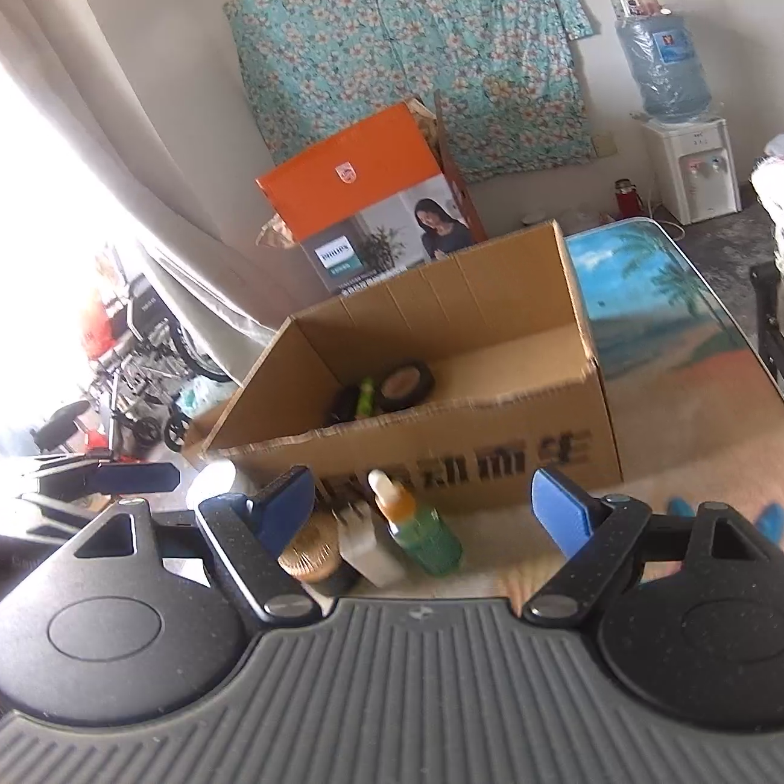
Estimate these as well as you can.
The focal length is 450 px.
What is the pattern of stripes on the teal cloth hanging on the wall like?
It has flowers, not stripes.
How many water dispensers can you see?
One.
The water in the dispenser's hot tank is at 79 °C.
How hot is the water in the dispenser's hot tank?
79 °C.
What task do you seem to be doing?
I seem to be moving small items into or out of an open cardboard box on a table.
Would the green dropper bottle located at <419, 531> make it through a 0.013 m-wide passage? Return a boolean.
false
